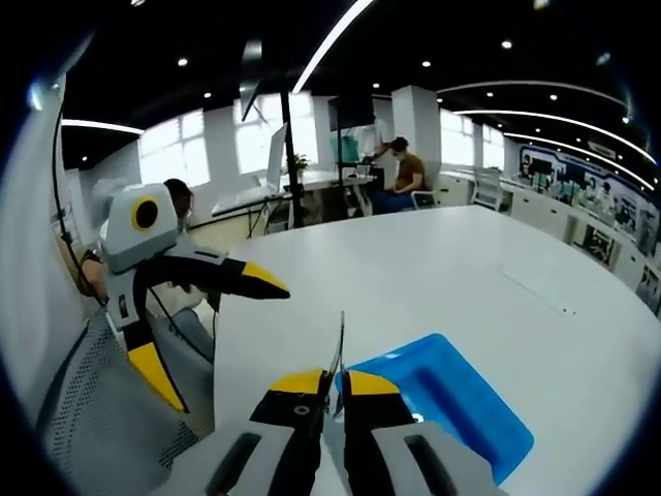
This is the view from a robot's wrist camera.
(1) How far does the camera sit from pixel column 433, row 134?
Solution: 3.14 m.
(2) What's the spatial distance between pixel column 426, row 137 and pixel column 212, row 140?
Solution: 3.89 m.
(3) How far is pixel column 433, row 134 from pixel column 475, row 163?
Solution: 2.44 m.
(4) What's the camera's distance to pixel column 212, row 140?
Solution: 3.13 m.
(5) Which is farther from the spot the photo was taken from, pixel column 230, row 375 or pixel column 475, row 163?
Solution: Pixel column 475, row 163.
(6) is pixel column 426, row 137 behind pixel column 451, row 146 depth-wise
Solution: Nope.
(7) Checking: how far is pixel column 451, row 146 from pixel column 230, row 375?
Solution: 5.71 m.
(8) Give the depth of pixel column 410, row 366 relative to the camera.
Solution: 0.21 m.
